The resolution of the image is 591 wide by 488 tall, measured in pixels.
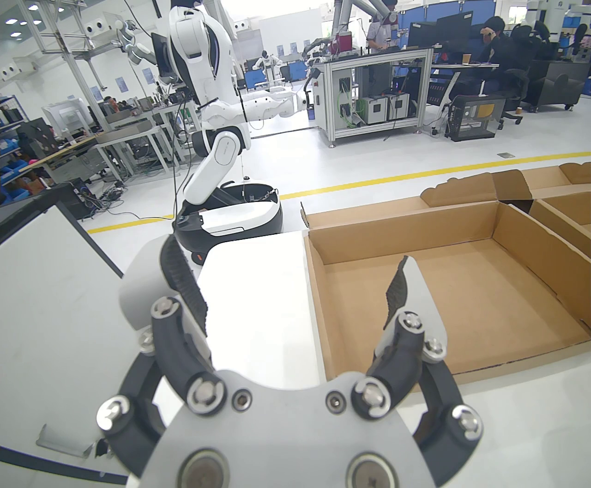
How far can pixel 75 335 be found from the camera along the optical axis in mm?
362

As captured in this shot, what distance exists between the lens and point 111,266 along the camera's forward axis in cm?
50.6

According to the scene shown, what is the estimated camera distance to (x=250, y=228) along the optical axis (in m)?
1.304

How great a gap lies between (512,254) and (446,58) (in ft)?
10.513

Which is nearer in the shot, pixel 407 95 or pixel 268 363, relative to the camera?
pixel 268 363

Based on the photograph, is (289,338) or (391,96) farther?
(391,96)

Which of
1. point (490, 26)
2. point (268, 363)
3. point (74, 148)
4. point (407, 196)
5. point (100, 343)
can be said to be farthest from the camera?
point (74, 148)

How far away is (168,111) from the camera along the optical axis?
3.015m

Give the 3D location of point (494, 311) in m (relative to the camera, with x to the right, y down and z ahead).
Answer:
(0.259, 0.082, 0.263)

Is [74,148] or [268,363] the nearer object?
[268,363]

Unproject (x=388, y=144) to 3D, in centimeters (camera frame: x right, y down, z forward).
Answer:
(120.9, -122.6, 261.3)

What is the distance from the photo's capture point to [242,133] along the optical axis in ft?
3.927

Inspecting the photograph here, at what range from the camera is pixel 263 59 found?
4389mm

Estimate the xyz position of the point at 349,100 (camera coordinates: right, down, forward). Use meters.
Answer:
(0.742, -1.776, 2.614)

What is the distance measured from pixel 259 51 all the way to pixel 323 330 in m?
5.879

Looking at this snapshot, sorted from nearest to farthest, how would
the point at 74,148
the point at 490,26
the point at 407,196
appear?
the point at 407,196, the point at 490,26, the point at 74,148

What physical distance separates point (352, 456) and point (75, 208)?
11.613ft

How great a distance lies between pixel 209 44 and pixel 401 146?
233.7 centimetres

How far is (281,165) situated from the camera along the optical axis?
8.741 feet

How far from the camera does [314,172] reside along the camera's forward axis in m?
2.382

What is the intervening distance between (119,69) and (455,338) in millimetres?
6207

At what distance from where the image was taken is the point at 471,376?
8.19 inches

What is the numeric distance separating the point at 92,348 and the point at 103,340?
0.096 feet
